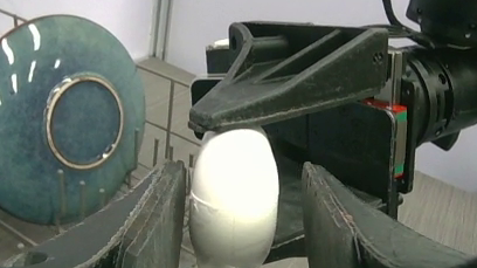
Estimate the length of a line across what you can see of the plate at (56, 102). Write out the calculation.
True size ≈ 20.0 cm
Opposite edges: (54, 15), (54, 222)
Size in pixels = 222 - 15 = 207 px
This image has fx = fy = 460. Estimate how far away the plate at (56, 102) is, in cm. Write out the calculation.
Distance = focal length * true size / size in pixels = 460 * 20.0 / 207 = 44.4 cm
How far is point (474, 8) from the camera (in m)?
0.224
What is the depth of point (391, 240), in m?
0.083
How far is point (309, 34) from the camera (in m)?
0.203
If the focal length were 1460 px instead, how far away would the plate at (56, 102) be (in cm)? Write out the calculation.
Distance = focal length * true size / size in pixels = 1460 * 20.0 / 207 = 141.1 cm
